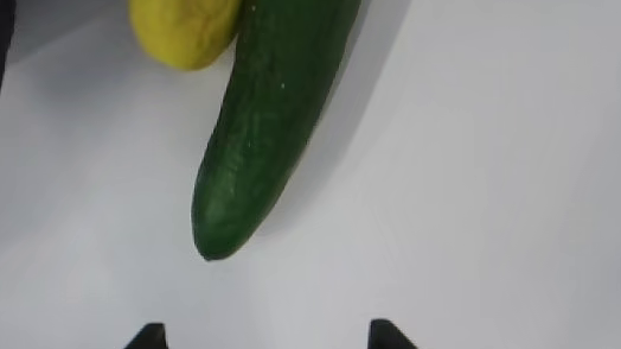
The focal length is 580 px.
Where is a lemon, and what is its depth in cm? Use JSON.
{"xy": [185, 17], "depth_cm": 21.8}
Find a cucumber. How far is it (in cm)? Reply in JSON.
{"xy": [298, 18], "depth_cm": 21.0}
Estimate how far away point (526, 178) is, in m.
0.24
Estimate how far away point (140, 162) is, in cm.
28.9
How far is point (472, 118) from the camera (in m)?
0.24
